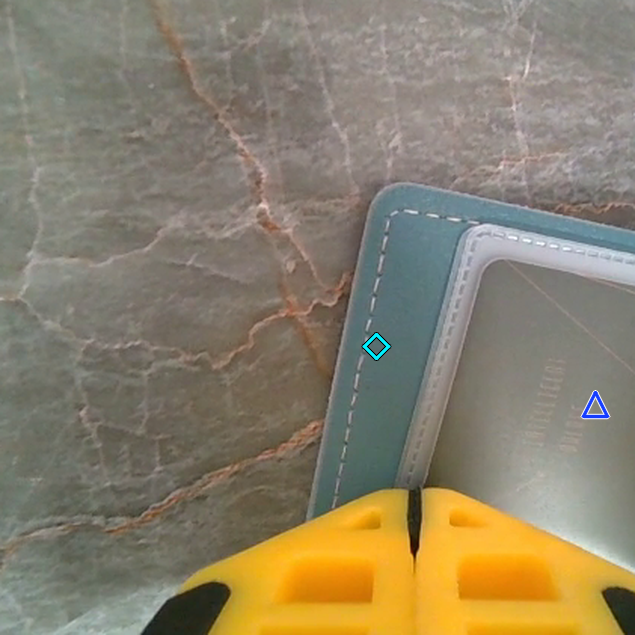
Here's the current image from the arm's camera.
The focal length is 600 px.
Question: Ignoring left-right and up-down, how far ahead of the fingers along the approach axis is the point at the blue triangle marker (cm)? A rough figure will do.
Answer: 1 centimetre

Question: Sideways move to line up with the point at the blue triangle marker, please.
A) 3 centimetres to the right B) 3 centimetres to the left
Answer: A) 3 centimetres to the right

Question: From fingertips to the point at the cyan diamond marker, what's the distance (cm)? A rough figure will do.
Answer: 3 centimetres

